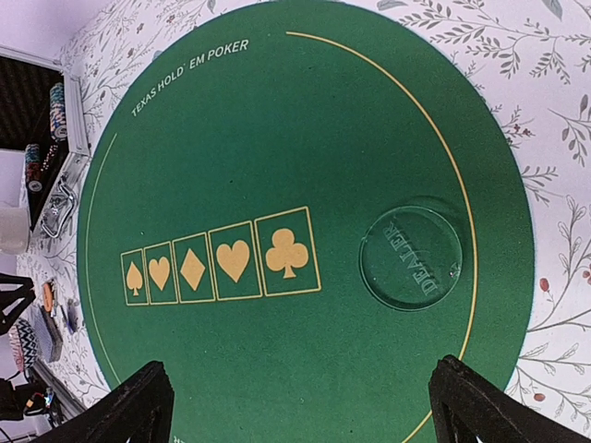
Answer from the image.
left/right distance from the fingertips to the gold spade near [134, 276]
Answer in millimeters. The side offset from the fingertips to the gold spade near [134, 276] works out to 166 millimeters left.
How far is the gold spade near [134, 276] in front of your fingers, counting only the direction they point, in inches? Looking down the gripper's axis, the fingertips are behind the gold spade near [134, 276] by 6.9 inches.
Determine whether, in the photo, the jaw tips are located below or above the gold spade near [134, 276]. The jaw tips appear below the gold spade near [134, 276] in the photo.
